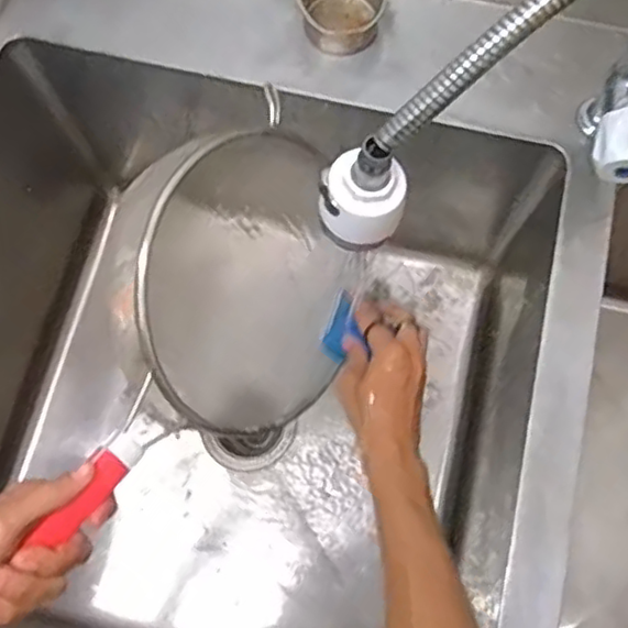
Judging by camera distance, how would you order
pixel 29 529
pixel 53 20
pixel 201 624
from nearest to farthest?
1. pixel 29 529
2. pixel 53 20
3. pixel 201 624

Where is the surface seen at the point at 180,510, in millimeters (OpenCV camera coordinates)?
(-153, 227, 816)

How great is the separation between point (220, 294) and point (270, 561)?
30.9cm

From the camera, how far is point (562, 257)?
0.55 meters

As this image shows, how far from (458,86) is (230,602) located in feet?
2.11

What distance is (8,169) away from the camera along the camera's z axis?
0.64 m

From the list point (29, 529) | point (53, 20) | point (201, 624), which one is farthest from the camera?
point (201, 624)

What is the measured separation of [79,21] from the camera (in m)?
0.65

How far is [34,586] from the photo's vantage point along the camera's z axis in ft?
1.31

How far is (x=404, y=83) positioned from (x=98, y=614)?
0.60 metres

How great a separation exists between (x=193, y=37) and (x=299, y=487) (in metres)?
0.50

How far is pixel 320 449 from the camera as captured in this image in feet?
2.73

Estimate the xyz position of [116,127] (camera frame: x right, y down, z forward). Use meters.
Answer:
(-0.194, -0.184, 0.693)

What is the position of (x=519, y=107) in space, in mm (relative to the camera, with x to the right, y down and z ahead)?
(186, -187, 626)

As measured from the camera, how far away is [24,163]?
651 millimetres

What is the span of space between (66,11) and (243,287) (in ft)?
1.11

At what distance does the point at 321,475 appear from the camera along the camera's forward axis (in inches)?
32.40

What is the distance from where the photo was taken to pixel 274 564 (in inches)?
31.14

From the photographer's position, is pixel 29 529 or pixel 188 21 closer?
pixel 29 529

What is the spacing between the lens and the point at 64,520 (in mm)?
421

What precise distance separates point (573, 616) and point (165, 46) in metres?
0.76

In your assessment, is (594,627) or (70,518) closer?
(70,518)

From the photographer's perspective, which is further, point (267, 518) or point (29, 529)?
point (267, 518)
